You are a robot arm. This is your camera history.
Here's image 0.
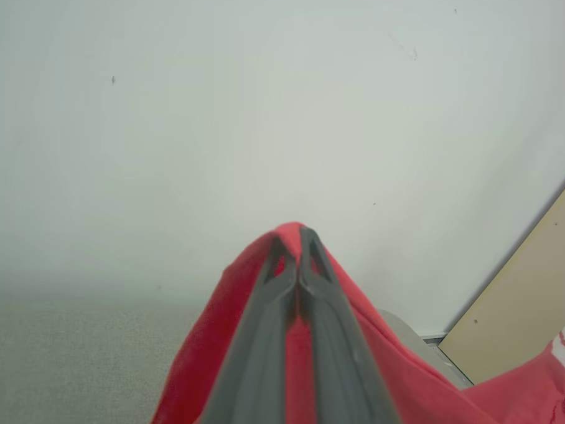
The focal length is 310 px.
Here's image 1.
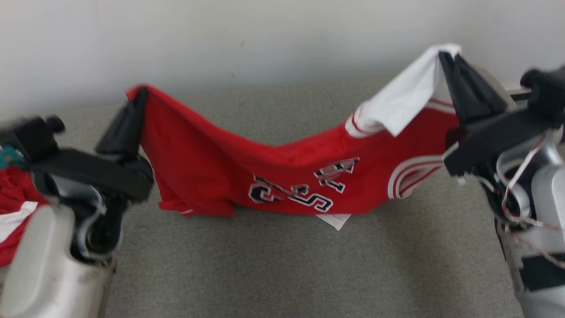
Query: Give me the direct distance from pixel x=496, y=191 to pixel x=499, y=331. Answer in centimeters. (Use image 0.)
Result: 59.1 centimetres
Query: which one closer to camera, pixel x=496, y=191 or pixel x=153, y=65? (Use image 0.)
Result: Pixel x=153, y=65
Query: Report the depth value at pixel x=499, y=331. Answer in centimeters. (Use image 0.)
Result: 112.4 centimetres
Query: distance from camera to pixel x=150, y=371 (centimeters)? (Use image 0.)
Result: 31.4 centimetres
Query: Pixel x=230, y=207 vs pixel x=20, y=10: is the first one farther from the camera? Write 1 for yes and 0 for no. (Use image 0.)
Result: 1
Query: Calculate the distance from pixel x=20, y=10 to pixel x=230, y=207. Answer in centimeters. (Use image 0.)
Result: 37.4 centimetres
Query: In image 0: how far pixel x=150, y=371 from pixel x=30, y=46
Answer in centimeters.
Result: 40.1 centimetres
